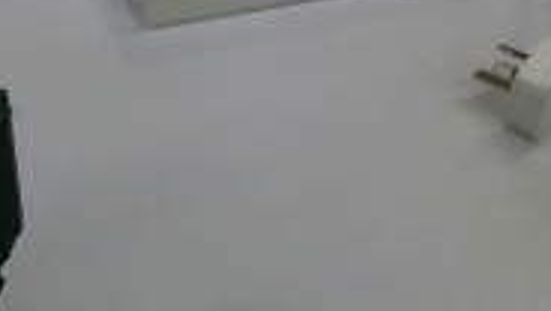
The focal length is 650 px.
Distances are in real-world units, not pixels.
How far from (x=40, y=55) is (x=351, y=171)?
14.6 cm

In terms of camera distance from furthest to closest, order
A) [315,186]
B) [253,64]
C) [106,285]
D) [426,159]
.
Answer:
[253,64] > [426,159] > [315,186] > [106,285]

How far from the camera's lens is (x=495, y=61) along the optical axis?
340mm

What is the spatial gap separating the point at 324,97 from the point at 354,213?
6.6 centimetres

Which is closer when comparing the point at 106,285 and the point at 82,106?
the point at 106,285

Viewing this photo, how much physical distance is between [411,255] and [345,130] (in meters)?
0.065

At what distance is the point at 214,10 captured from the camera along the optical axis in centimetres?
32.1

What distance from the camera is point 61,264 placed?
0.701 feet

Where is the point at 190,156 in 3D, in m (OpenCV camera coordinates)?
(-0.034, 0.000, 0.257)

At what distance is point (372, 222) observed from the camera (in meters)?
0.250

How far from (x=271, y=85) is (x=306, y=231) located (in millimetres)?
81

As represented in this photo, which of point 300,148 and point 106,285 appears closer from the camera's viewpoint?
point 106,285

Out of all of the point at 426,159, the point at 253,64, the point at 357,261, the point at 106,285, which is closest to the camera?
the point at 106,285

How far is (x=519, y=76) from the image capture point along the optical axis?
27.9cm

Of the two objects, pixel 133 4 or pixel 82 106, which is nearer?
pixel 82 106

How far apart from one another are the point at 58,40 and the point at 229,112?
89mm

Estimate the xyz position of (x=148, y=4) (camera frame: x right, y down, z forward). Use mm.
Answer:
(-60, -72, 300)

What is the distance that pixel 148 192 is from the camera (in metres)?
0.241

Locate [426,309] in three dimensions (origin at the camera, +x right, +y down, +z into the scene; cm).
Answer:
(5.0, 5.1, 22.7)

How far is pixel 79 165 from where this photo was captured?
244mm

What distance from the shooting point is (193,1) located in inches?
12.26

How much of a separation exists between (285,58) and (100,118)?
9.6cm

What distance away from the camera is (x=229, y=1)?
0.322 meters
